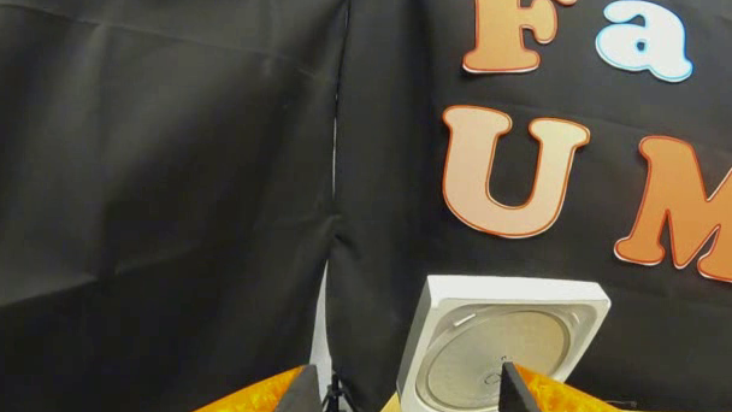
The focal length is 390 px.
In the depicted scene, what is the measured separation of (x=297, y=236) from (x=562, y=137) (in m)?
0.624

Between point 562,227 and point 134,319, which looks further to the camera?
point 562,227

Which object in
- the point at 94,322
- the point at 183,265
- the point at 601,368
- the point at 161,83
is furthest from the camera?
the point at 601,368

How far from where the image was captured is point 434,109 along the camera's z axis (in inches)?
32.96

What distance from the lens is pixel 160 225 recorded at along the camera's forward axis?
0.524 metres

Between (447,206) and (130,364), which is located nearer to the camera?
(130,364)

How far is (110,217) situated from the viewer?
440 millimetres

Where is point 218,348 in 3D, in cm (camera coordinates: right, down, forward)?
(-29.6, 31.1, 66.8)

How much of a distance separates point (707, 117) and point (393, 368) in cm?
107.0

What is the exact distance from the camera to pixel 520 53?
0.731 meters

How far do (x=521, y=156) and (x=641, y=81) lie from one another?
1.091ft

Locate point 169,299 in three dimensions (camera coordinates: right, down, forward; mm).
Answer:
(-324, 167, 552)

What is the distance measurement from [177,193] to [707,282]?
3.383 ft

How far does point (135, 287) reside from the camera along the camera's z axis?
0.490 m

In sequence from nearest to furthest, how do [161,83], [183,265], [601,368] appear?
1. [161,83]
2. [183,265]
3. [601,368]

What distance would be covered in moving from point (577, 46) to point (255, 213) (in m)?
0.777

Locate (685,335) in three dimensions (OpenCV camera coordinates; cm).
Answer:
(69.6, 32.8, 58.5)

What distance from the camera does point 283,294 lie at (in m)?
0.847

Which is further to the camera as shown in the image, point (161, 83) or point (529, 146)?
point (529, 146)

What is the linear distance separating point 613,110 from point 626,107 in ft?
0.103

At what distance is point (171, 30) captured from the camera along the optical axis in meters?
0.470

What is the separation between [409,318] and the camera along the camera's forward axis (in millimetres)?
943

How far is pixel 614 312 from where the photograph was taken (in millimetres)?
671
